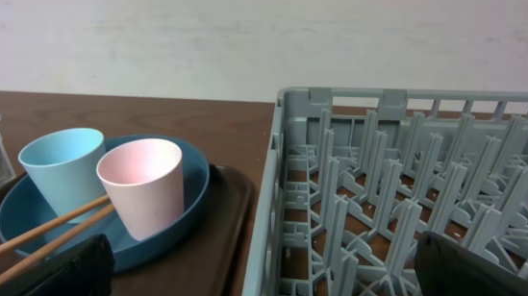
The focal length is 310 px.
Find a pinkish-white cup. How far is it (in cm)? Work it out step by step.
Location: (140, 166)
Opposite edges: (128, 142), (170, 223)
Size in the image = √((170 - 128)² + (223 - 142)²) = 91 px
Real size ≈ 9.0 cm
Distance = focal length · real size / size in the image = 310 · 9.0 / 91 = 30.7 cm
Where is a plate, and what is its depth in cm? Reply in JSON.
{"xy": [25, 210], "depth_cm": 30.9}
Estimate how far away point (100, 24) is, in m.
0.578
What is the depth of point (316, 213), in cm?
34.2
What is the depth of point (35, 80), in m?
0.668
